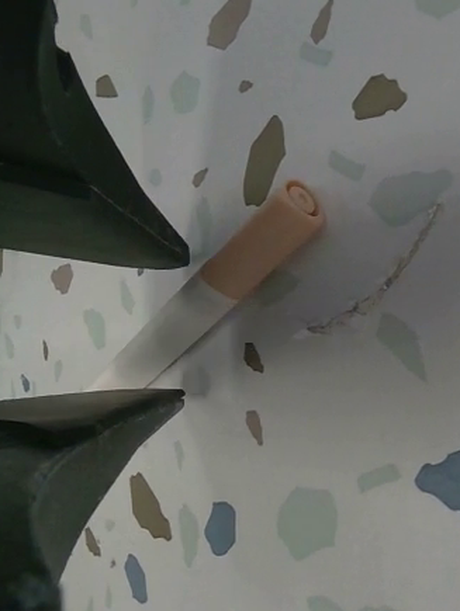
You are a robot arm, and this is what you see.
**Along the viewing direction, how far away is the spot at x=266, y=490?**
Looking through the camera, the spot at x=266, y=490 is about 12.6cm away.

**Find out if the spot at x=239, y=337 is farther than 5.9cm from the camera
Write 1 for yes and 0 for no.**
1

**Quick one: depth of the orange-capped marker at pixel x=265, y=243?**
The camera depth at the orange-capped marker at pixel x=265, y=243 is 12.2cm.

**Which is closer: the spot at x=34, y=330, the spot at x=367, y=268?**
From the camera's viewpoint, the closer of the spot at x=34, y=330 and the spot at x=367, y=268 is the spot at x=367, y=268.

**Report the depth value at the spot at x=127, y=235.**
In camera coordinates, the spot at x=127, y=235 has a depth of 10.7cm.

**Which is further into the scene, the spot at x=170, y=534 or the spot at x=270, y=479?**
Of the spot at x=170, y=534 and the spot at x=270, y=479, the more distant from the viewpoint is the spot at x=170, y=534.

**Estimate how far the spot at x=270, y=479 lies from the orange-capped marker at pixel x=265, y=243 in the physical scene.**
The real-world distance between the orange-capped marker at pixel x=265, y=243 and the spot at x=270, y=479 is approximately 5.4cm.

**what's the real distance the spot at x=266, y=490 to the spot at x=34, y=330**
The spot at x=266, y=490 and the spot at x=34, y=330 sit about 15.5cm from each other.

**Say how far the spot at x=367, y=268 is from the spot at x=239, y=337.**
The vector from the spot at x=367, y=268 to the spot at x=239, y=337 has a length of 4.1cm.

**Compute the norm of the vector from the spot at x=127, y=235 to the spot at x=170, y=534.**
The segment joining the spot at x=127, y=235 and the spot at x=170, y=534 has a length of 9.4cm.

